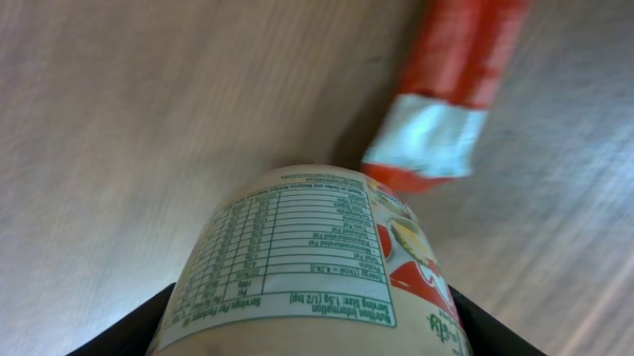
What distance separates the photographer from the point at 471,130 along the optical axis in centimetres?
11.7

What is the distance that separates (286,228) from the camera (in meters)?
0.074

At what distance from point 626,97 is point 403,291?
0.109 meters

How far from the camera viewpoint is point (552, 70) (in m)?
0.114

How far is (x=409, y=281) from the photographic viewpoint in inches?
2.71

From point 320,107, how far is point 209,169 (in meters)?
0.048

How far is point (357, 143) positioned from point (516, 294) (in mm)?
81

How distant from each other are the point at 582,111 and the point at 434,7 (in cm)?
6.1

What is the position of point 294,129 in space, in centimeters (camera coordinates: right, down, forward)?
(-0.8, -1.8, 12.6)

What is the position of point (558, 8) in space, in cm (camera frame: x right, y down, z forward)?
(7.9, -5.5, 11.2)

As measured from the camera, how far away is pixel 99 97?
0.431 ft

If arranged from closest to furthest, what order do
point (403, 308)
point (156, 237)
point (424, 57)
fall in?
point (403, 308) < point (424, 57) < point (156, 237)

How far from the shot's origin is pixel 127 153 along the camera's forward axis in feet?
0.438

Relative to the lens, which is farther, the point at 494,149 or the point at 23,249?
the point at 23,249

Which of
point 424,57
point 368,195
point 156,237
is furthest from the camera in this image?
point 156,237

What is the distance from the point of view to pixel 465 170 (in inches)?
4.75

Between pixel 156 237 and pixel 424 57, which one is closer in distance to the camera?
pixel 424 57

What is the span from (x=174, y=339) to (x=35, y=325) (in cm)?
13.7

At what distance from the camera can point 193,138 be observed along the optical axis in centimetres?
13.0

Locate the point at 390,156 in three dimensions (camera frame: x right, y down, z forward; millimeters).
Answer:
(25, -7, 117)

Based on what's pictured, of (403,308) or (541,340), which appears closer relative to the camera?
(403,308)

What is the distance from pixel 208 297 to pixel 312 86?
8.2cm

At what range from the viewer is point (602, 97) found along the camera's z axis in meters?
0.114
